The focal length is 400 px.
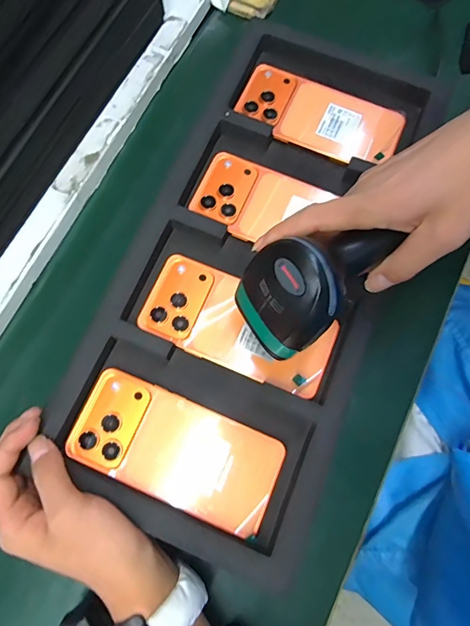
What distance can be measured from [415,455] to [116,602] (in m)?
0.34

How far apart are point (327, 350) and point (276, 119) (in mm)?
234

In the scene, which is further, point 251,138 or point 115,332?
point 251,138

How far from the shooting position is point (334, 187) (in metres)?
0.41

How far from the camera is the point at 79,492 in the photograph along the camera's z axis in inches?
11.02

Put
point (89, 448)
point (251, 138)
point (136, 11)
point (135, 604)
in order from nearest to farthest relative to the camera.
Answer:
point (135, 604)
point (89, 448)
point (251, 138)
point (136, 11)

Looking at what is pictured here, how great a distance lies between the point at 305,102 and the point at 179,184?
0.523 ft

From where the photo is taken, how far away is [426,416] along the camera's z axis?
0.46m

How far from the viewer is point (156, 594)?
28.0 cm

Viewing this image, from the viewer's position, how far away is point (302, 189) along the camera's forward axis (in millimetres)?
387

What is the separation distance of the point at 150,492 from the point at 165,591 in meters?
0.07

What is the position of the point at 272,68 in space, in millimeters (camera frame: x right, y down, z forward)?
(39, -254, 420)

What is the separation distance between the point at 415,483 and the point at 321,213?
1.130ft

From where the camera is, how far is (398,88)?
1.358 feet

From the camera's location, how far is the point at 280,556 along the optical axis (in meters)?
0.29

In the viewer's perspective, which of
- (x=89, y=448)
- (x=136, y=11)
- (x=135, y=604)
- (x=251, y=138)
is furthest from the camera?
(x=136, y=11)

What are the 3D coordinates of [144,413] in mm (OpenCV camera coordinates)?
(-73, 81, 327)

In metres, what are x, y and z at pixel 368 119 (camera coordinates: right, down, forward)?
(0.133, -0.194, 0.405)

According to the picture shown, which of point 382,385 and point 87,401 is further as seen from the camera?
point 382,385

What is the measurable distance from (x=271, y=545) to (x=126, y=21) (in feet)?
1.77

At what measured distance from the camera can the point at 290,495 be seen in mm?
313

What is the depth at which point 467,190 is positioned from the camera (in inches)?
9.90

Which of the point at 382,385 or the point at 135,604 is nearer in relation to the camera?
the point at 135,604
